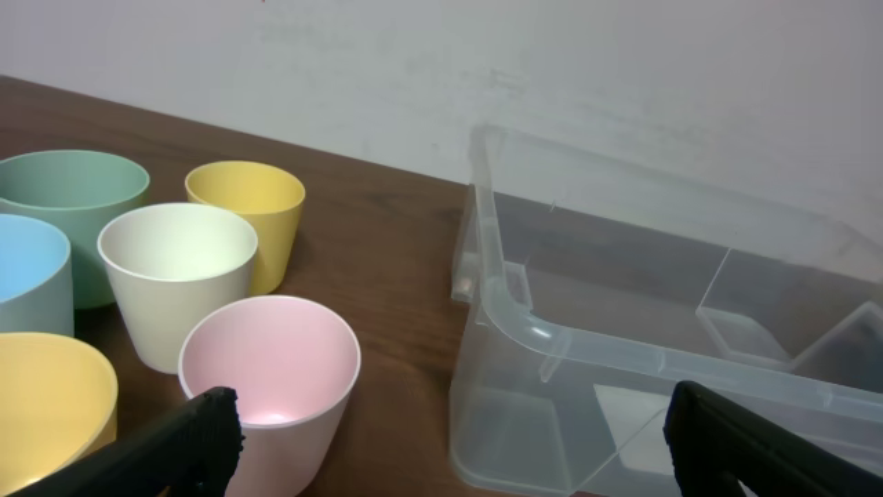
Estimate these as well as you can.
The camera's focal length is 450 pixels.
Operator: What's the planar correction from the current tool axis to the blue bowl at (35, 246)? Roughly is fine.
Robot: 213 mm left and 28 mm down.
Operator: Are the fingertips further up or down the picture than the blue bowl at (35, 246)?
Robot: Down.
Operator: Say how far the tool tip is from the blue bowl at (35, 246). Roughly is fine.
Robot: About 255 mm.
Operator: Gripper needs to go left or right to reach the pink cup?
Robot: Left.
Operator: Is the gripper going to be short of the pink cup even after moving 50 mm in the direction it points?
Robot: Yep.
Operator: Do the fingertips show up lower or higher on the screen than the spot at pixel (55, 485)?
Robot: Higher.
